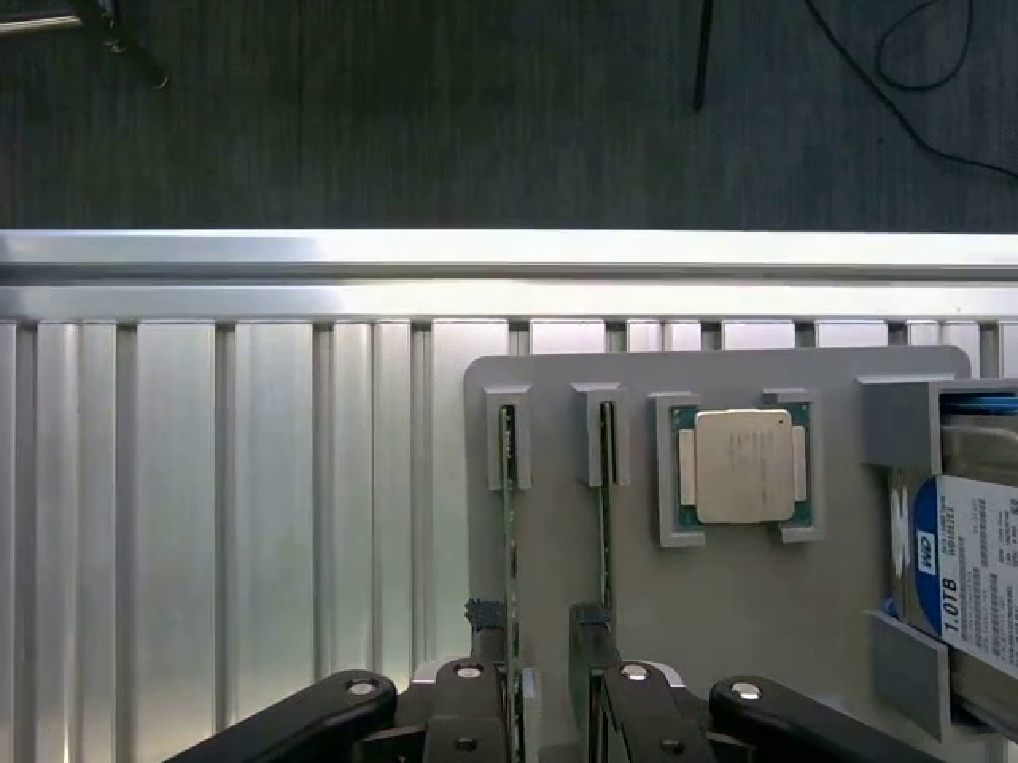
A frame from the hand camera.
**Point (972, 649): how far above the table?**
5.4 cm

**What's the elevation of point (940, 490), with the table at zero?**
4.2 cm

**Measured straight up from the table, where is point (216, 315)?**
0.0 cm

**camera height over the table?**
25.6 cm

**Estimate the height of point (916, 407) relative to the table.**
4.0 cm

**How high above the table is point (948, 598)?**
4.4 cm

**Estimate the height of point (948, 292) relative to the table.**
0.0 cm

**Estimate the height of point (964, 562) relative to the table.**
5.2 cm

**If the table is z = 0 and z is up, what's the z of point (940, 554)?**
4.1 cm

